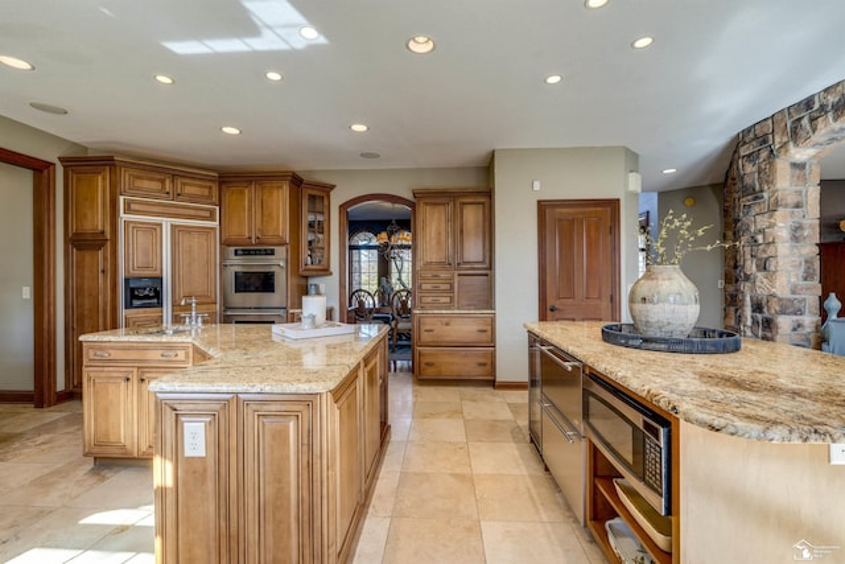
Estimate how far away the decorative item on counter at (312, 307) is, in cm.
231.6
